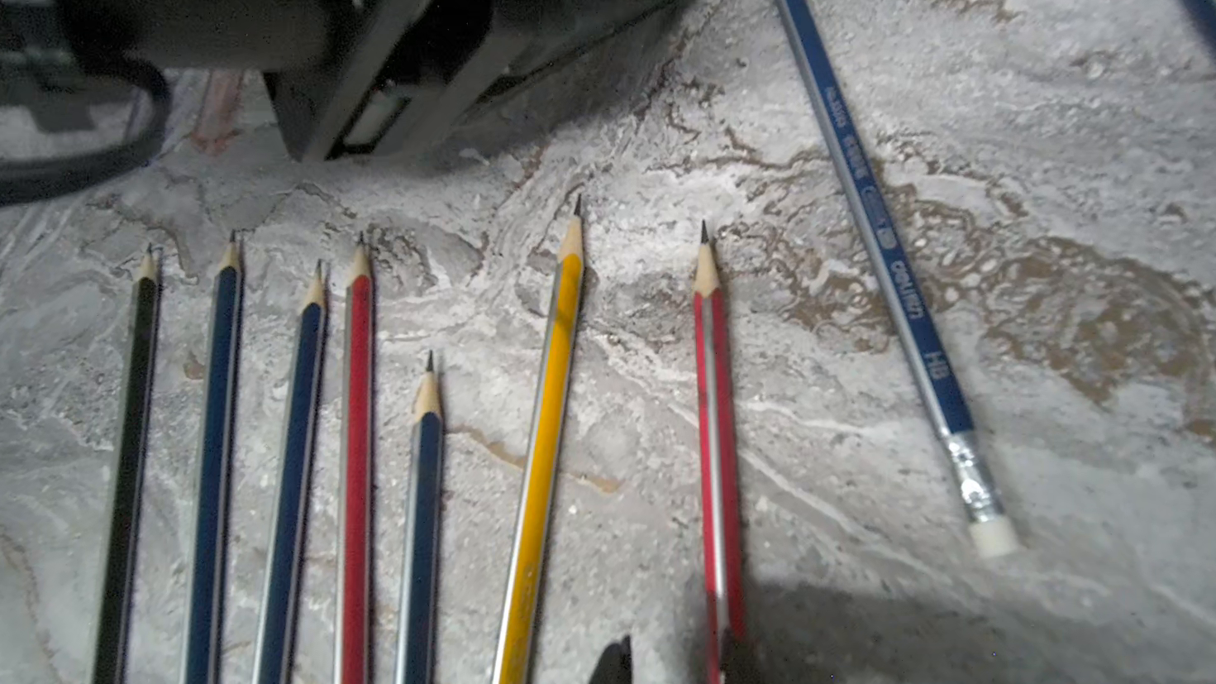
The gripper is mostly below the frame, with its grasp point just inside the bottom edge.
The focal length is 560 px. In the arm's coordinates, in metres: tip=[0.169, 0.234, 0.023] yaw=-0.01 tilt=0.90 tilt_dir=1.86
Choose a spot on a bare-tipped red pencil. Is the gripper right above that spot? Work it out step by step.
Bare-tipped red pencil: pixel (720, 480)
Spot straight below the gripper: (710, 669)
Gap right in the image ≈ 0.004 m
Gap up in the image ≈ 0.034 m
Image right, in the arm's axes = (cos(yaw), sin(yaw)) = (cos(-0.01), sin(-0.01)) = (1.000, -0.010)
Image up, in the arm's axes = (-sin(yaw), cos(yaw)) = (0.010, 1.000)
Move = gap right × image right + gap up × image up = 0.004 × (1.000, -0.010) + 0.034 × (0.010, 1.000) = (0.004, 0.034) m
Target = tip + move = (0.169, 0.234) + (0.004, 0.034) = (0.173, 0.268) m
Length of the move = √(0.004² + 0.034²) = 0.034 m
Lined up (within 0.02 m)? 0.034 ≥ 0.02, so no
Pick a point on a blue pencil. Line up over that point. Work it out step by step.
Blue pencil: pixel (274, 645)
Spot straight below the gripper: (710, 669)
Gap right in the image ≈ -0.119 m
Gap up in the image ≈ 0.000 m
Image right, in the arm's axes = (cos(yaw), sin(yaw)) = (cos(-0.01), sin(-0.01)) = (1.000, -0.010)
Image up, in the arm's axes = (-sin(yaw), cos(yaw)) = (0.010, 1.000)
Move = gap right × image right + gap up × image up = -0.119 × (1.000, -0.010) + 0.000 × (0.010, 1.000) = (-0.119, 0.001) m
Target = tip + move = (0.169, 0.234) + (-0.119, 0.001) = (0.050, 0.235) m
Length of the move = √((-0.119)² + 0.001²) = 0.119 m
Lined up before moving (within 0.02 m)? 0.119 ≥ 0.02, so no
